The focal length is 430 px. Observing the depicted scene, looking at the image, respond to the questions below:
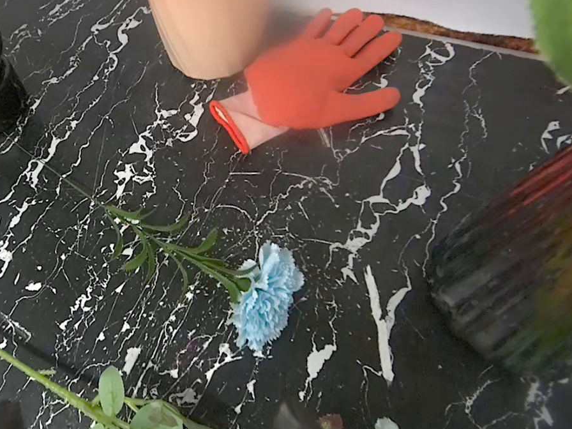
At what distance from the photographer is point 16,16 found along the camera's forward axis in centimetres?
51.5

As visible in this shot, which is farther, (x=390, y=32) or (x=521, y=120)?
(x=390, y=32)

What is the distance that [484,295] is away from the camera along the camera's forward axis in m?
0.31

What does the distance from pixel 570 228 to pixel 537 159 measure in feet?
0.67

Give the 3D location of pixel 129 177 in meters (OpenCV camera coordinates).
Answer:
(-0.157, -0.034, 0.409)

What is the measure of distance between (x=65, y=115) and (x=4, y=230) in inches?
5.66

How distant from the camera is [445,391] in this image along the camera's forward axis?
351mm

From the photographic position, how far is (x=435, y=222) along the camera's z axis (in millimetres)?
409

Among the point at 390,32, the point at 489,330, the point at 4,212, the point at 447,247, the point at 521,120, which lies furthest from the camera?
the point at 390,32

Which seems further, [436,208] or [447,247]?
[436,208]

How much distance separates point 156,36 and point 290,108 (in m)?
0.21

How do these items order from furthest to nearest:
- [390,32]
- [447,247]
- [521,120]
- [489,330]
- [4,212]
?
[390,32] → [521,120] → [4,212] → [447,247] → [489,330]

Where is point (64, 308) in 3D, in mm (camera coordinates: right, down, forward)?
(-191, 79, 344)

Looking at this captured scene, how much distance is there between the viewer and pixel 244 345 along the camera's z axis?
348 mm

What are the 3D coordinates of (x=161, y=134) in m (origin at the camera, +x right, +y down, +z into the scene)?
(-0.130, -0.079, 0.434)

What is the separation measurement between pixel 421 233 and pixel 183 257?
196mm

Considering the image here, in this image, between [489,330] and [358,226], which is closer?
[489,330]

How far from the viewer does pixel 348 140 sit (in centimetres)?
44.4

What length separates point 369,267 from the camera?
38.7cm

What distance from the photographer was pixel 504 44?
1.741 ft

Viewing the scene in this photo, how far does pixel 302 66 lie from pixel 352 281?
0.668 ft

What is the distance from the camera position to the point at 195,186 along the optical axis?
16.10 inches

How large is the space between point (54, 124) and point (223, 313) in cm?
27.8
